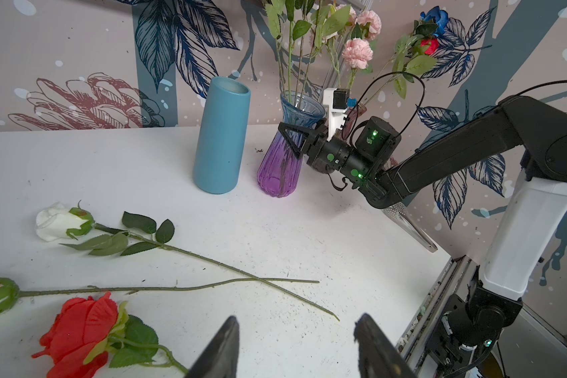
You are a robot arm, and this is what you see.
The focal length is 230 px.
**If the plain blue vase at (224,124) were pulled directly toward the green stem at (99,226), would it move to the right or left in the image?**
left

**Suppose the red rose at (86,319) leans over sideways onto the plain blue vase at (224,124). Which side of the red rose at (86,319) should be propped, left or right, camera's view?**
right

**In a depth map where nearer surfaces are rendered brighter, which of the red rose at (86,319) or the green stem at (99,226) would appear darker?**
the green stem

